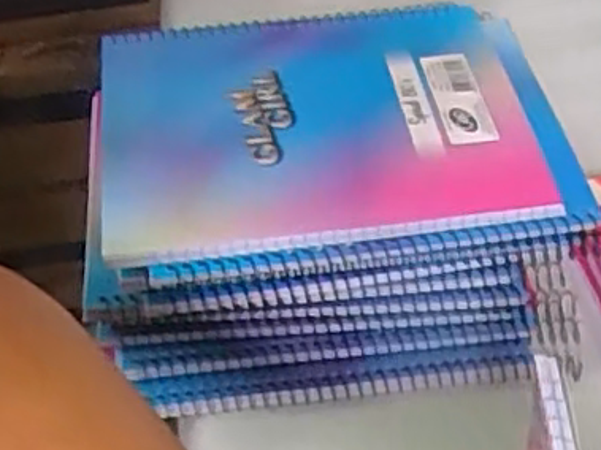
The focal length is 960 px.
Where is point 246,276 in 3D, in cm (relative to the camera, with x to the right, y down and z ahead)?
(-2.3, 2.2, 41.2)

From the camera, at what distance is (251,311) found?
0.446 meters

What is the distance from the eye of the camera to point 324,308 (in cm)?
45.0

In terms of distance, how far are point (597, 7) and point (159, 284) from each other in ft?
1.381

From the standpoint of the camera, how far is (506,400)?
46.0cm

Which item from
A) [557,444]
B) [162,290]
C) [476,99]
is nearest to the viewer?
[557,444]

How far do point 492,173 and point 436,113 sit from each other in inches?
1.82

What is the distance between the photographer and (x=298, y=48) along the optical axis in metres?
0.494

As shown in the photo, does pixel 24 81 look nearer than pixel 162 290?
No

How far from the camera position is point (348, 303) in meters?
0.448

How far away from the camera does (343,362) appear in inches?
18.28

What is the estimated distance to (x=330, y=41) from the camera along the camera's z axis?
0.495 m

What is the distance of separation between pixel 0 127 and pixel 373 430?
0.519m

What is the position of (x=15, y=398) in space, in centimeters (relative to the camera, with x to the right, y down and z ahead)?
(-8.7, 5.3, 30.1)

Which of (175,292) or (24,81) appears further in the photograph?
(24,81)

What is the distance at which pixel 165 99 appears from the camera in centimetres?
47.0

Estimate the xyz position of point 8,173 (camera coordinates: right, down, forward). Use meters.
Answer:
(-0.264, -0.047, 0.871)

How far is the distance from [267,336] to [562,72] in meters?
0.284

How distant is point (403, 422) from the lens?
0.457m

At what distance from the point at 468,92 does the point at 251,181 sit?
0.387 feet

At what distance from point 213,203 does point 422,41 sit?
14.7 centimetres

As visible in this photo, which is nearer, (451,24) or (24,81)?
(451,24)

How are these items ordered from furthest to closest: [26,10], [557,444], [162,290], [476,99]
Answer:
[26,10] > [476,99] > [162,290] > [557,444]
